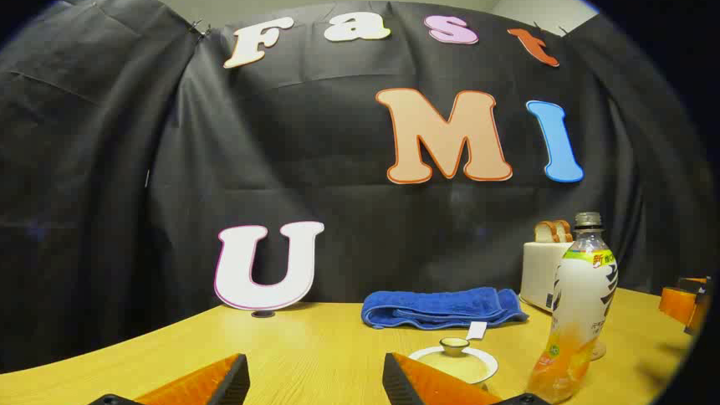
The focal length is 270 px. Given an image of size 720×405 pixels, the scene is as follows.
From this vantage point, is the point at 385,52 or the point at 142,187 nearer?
the point at 142,187

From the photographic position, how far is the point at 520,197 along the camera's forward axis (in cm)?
68.9

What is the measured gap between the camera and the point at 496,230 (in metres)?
0.688

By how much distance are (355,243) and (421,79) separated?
62.1 cm

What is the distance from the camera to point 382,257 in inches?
28.48

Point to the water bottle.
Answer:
(574, 310)

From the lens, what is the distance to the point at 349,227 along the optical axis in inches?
29.31

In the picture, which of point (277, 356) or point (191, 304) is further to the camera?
point (191, 304)

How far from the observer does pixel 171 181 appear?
27.30 inches

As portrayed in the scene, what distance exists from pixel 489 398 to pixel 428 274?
65.6 cm

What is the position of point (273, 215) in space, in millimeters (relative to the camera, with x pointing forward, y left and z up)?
(754, 255, -40)

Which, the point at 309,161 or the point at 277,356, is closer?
the point at 277,356

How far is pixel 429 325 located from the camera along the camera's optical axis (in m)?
0.448

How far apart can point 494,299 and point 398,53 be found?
87.7 cm

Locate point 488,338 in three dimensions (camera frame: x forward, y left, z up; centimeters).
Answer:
(36.1, -22.9, -24.6)

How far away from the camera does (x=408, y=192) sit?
0.735m

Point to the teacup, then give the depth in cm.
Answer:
(455,355), 23.7 cm

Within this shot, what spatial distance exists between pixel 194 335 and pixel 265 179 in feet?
1.787

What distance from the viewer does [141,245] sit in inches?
24.23
